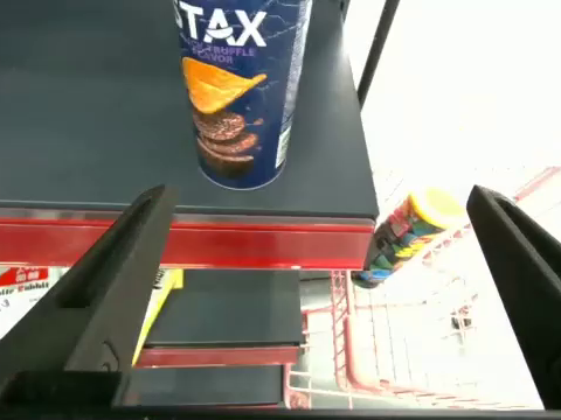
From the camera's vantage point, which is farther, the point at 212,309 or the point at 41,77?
the point at 212,309

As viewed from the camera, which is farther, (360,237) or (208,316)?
(208,316)

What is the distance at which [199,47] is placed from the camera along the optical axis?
17.5cm

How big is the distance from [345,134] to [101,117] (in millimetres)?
188

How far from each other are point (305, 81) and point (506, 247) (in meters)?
0.271

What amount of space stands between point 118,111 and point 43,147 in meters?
0.059

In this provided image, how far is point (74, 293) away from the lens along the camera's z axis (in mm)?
78

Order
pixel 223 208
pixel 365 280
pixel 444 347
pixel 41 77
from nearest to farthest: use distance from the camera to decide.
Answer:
pixel 223 208 < pixel 41 77 < pixel 365 280 < pixel 444 347

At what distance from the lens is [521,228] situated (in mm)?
97

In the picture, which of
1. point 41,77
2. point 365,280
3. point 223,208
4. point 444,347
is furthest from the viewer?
point 444,347

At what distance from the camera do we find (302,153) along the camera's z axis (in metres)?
0.288

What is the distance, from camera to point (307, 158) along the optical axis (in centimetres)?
28.6

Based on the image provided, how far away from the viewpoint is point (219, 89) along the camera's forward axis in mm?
191

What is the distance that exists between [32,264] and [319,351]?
939 mm

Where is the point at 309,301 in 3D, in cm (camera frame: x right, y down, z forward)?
(8.5, 27.8, 116.2)

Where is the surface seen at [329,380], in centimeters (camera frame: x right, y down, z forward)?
(13.2, 47.0, 104.9)

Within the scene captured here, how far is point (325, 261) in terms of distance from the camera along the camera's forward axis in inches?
11.00

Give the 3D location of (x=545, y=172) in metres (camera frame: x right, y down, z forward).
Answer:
(0.442, -0.063, 0.631)

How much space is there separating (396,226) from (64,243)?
34.5 cm

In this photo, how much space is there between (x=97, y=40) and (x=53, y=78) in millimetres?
61

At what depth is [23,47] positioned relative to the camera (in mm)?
336

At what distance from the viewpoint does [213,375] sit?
93.8 centimetres

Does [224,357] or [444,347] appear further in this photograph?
[444,347]
